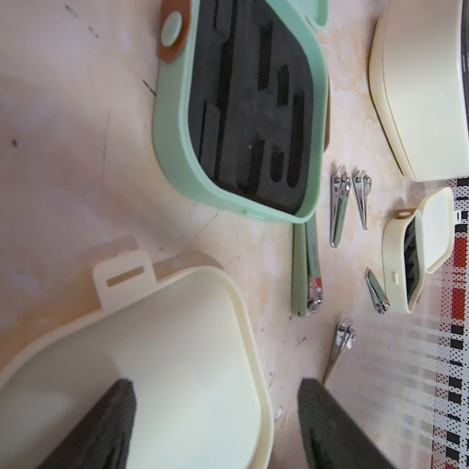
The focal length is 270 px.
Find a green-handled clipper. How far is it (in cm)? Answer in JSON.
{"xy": [306, 271], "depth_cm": 17.7}
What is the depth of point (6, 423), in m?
0.075
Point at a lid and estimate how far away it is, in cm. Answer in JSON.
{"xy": [438, 216], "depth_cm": 40.7}
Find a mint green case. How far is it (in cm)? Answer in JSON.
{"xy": [179, 164], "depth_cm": 10.3}
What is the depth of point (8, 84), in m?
0.077
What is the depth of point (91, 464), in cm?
6.6
